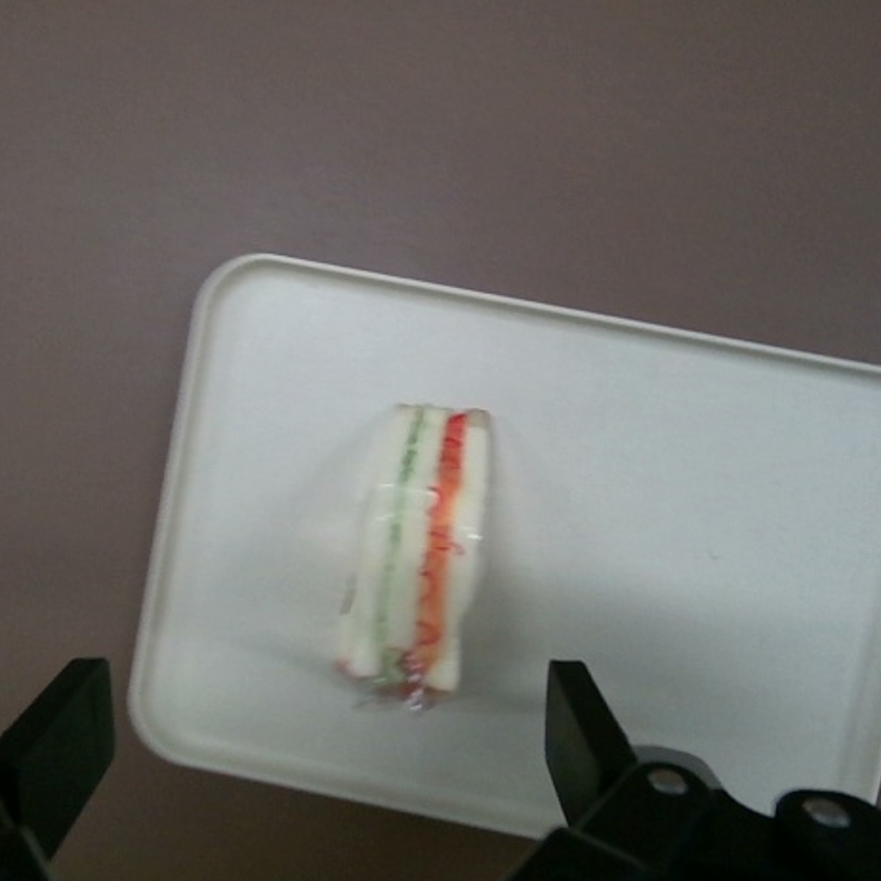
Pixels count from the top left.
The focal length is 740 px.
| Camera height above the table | 378 mm |
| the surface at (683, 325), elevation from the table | 0 mm |
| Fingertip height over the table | 218 mm |
